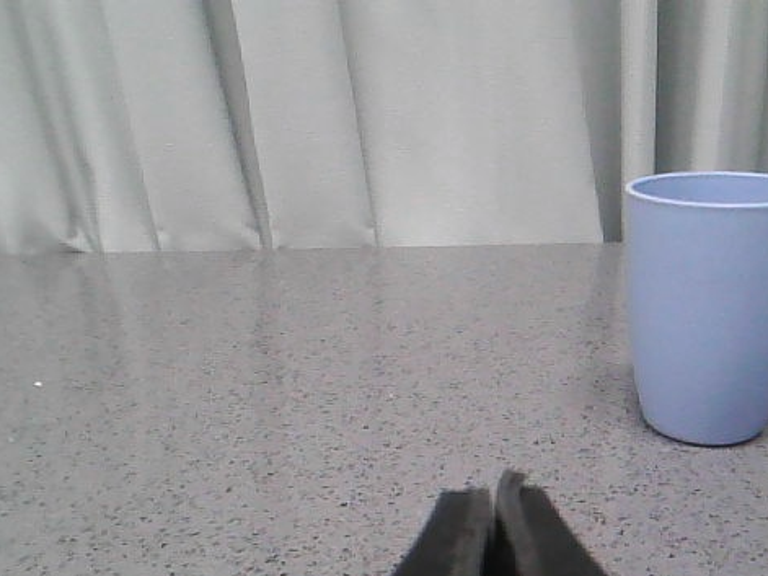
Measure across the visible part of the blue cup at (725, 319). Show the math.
Actual size ≈ 12.1 cm
Edge pixels: (725, 172), (725, 446)
Size in pixels = 446 - 172 = 274 px
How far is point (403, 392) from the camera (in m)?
0.397
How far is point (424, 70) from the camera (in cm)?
63.4
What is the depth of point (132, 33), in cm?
59.9
